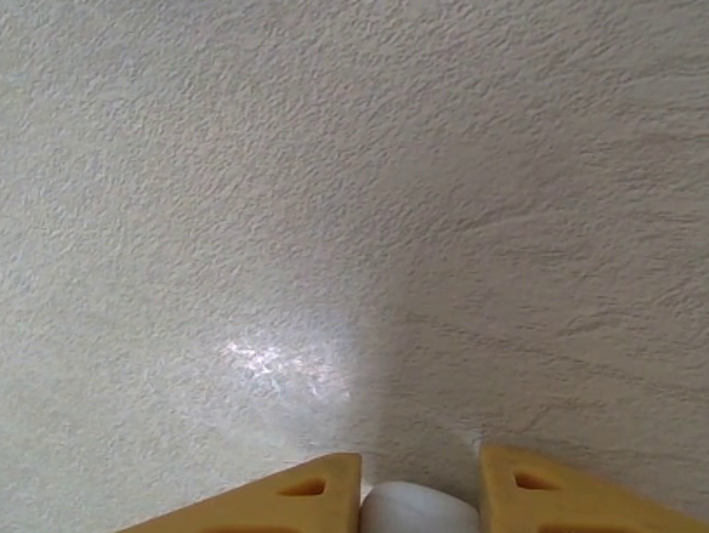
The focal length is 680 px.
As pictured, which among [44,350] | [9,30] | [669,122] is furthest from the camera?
[44,350]

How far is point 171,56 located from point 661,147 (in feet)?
0.193

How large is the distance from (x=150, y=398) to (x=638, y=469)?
0.234 ft

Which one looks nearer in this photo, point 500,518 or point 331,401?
point 500,518

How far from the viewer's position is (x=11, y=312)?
0.113m

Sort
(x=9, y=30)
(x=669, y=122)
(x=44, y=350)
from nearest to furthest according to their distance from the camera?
(x=669, y=122), (x=9, y=30), (x=44, y=350)

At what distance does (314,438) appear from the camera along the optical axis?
100mm

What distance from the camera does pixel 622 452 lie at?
8.2cm

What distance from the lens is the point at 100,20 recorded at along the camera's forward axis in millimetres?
88

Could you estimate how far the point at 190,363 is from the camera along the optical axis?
103 millimetres

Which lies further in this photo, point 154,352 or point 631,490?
point 154,352

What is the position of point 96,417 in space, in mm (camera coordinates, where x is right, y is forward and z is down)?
(-41, 115, 24)

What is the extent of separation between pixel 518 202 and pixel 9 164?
2.88 inches

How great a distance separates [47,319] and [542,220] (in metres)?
0.078

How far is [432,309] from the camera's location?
8.5 centimetres

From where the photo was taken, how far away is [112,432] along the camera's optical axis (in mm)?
115

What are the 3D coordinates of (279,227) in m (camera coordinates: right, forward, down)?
(-0.009, 0.089, -0.005)

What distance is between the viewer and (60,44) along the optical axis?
9.1 cm

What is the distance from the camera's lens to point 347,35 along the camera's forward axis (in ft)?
0.250

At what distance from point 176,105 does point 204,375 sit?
39mm

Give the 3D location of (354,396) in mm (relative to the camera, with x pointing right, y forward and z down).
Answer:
(0, 94, 18)

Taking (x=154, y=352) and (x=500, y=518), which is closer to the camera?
(x=500, y=518)
